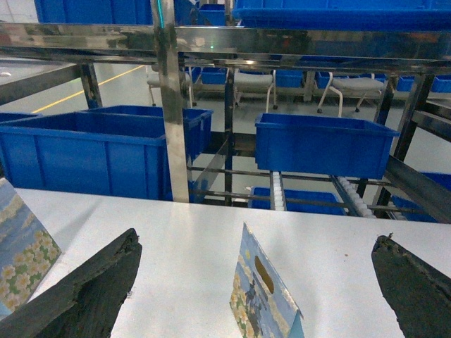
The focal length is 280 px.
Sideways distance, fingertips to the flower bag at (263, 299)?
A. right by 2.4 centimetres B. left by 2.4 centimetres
A. right by 2.4 centimetres

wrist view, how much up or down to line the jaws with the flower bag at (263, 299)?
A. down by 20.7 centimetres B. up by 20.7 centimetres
A. down by 20.7 centimetres

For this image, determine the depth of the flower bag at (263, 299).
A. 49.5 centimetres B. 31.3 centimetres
B. 31.3 centimetres

